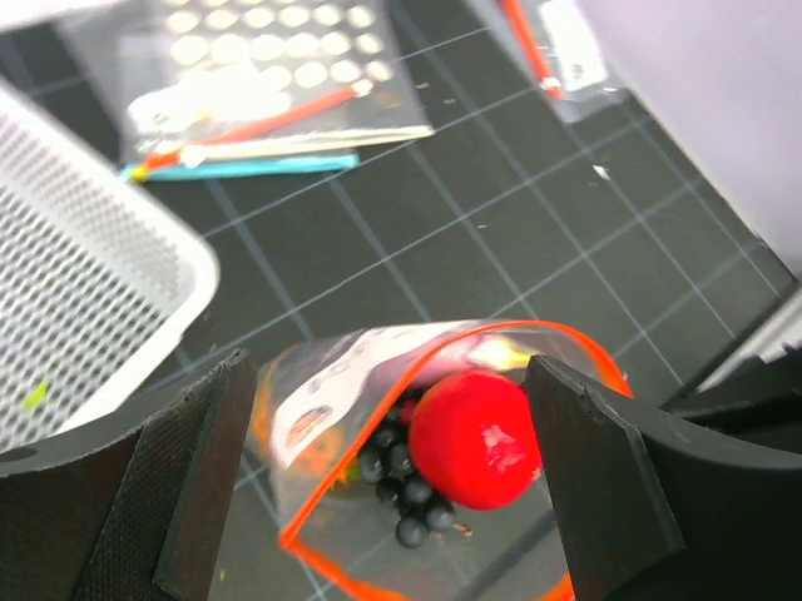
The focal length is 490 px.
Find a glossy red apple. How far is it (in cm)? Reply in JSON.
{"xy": [474, 450], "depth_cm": 25.4}
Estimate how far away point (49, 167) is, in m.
0.38
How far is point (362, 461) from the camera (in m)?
0.33
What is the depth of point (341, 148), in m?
0.53
